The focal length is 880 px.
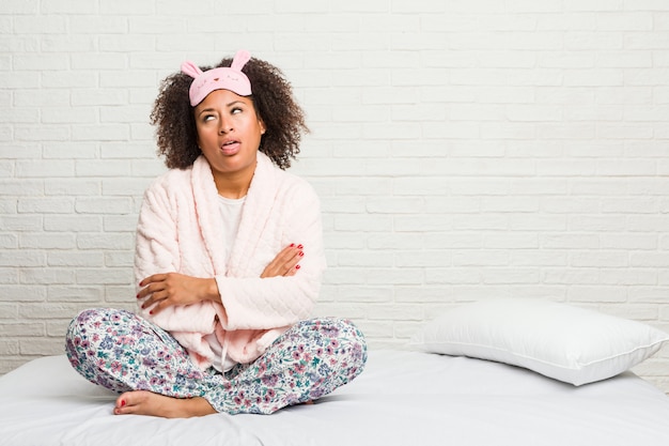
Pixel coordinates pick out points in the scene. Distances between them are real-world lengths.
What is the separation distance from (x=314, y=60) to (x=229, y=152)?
1088 millimetres

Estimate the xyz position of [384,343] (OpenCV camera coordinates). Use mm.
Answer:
(198, 481, 3488)

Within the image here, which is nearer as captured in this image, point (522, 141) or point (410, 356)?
point (410, 356)

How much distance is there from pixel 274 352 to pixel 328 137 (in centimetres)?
144

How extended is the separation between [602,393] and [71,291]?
7.02 ft

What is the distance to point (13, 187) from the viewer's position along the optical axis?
3502 mm

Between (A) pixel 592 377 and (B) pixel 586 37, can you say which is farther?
(B) pixel 586 37

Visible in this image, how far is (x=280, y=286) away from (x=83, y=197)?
1.47m

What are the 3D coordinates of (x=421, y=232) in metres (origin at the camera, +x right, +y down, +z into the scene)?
(0.34, 0.04, 3.46)

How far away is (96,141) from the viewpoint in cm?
347

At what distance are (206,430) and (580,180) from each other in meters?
2.08

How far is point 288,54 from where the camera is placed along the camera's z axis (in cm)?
342

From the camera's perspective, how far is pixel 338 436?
6.12 ft

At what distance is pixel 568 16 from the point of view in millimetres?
3424

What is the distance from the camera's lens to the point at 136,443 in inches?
71.8

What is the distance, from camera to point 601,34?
3.44 metres

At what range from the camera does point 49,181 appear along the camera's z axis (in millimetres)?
3492

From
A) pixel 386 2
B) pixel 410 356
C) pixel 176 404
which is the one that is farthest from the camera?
pixel 386 2

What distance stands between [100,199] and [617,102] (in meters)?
2.07

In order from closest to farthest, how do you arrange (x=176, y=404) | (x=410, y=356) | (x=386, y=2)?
(x=176, y=404) < (x=410, y=356) < (x=386, y=2)

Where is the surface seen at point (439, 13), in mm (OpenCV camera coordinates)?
(411, -818, 3422)

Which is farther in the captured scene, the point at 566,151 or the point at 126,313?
the point at 566,151

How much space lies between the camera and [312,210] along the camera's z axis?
249cm
